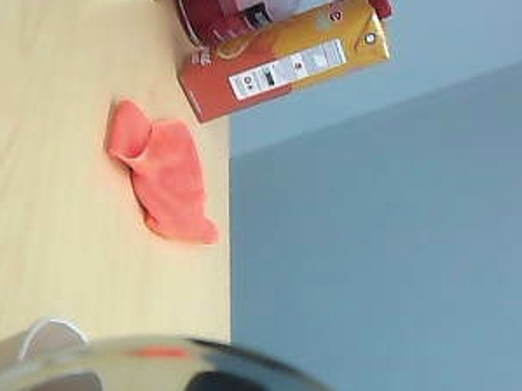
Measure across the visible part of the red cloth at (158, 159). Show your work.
Real size ≈ 16.3 cm
Edge pixels: (127, 100), (203, 242)
Size in the image = √((203 - 127)² + (242 - 100)²) = 161 px
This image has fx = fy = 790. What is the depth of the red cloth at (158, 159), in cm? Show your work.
Depth = focal length · real size / size in the image = 790 · 16.3 / 161 = 80.0 cm
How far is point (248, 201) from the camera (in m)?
2.529
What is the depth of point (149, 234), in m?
0.727
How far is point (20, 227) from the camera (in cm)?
53.8
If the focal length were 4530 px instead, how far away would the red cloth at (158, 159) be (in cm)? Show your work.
Depth = focal length · real size / size in the image = 4530 · 16.3 / 161 = 458.6 cm
